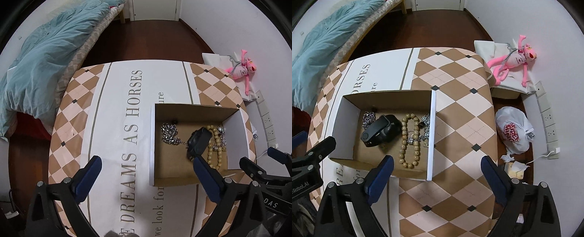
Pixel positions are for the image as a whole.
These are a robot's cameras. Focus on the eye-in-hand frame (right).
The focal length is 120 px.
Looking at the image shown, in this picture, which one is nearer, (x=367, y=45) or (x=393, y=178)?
(x=393, y=178)

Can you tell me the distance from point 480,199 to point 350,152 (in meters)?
0.273

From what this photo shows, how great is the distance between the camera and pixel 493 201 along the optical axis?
0.526 feet

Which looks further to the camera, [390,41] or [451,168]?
[390,41]

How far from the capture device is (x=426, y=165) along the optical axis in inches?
7.34

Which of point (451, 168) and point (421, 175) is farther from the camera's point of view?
point (451, 168)

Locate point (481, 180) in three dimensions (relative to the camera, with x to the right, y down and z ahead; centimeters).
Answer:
(7.8, 11.1, 17.7)

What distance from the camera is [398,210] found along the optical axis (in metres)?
0.156

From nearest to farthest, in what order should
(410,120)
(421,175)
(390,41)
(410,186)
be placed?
1. (421,175)
2. (410,186)
3. (410,120)
4. (390,41)

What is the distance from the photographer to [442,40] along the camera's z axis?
98.6 cm

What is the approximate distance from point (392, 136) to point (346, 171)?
0.147 metres

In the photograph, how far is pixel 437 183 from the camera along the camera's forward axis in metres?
0.177

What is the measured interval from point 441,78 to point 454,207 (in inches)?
10.33

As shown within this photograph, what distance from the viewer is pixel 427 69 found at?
0.258 m

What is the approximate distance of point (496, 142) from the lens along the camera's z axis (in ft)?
0.669

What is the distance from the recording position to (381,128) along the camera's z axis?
15.8 centimetres

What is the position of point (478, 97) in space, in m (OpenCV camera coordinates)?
(0.085, -0.044, 0.232)

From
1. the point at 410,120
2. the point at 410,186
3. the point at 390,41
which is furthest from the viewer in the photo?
the point at 390,41

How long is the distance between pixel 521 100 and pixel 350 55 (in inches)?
46.71

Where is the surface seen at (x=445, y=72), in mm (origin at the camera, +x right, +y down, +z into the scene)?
(17, -109, 255)

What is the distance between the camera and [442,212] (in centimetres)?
15.7

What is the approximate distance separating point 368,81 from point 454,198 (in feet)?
1.075

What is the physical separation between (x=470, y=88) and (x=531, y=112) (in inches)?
24.00
